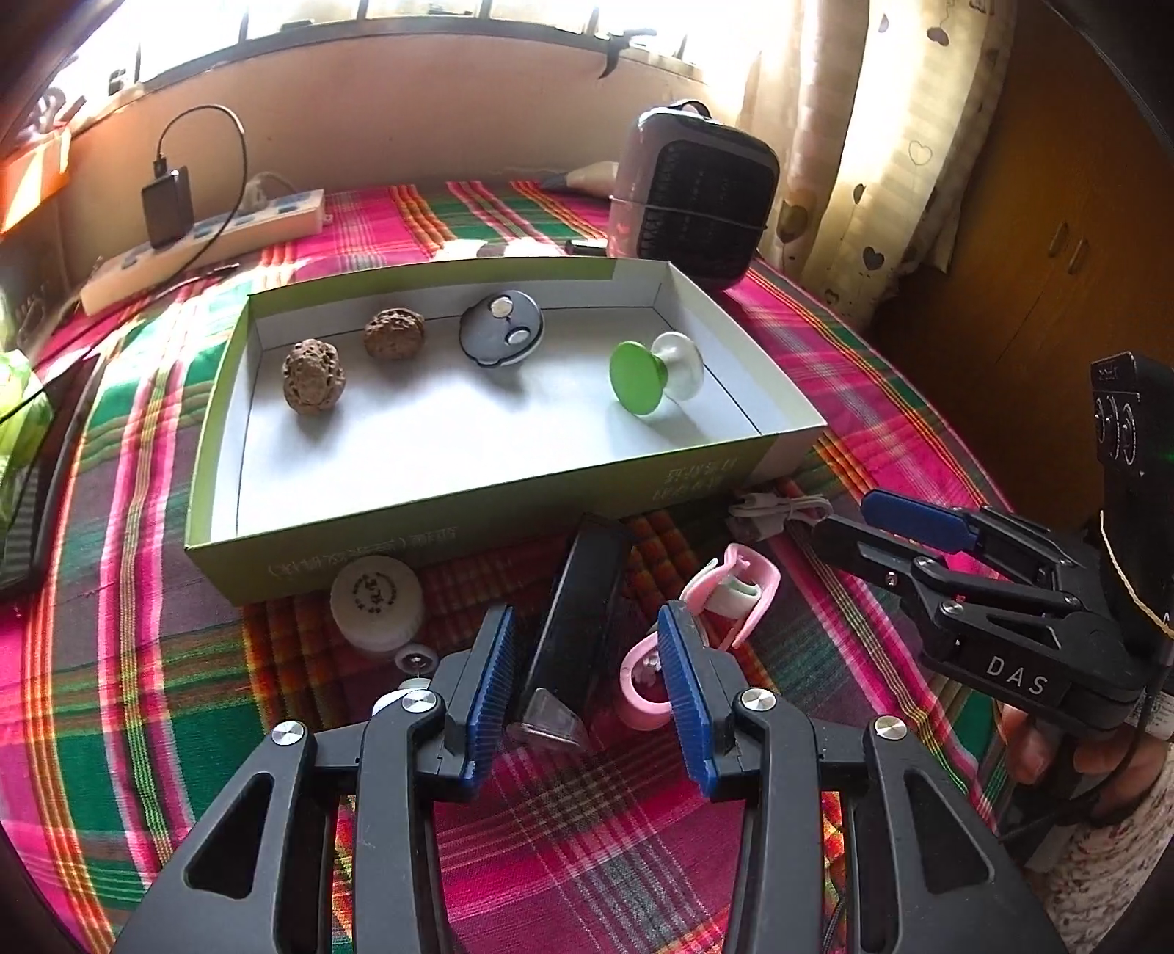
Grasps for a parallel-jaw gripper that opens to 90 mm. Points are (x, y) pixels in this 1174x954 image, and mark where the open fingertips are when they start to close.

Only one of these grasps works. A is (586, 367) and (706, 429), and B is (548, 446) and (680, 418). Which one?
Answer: A

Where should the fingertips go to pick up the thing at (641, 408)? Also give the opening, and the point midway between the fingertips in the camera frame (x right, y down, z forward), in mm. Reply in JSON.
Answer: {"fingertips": [[588, 365], [711, 416]], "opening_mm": 62, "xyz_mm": [30, -51, 206]}

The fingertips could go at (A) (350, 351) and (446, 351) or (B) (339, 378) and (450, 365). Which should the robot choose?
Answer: A

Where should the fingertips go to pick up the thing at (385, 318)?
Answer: [[345, 345], [453, 364]]

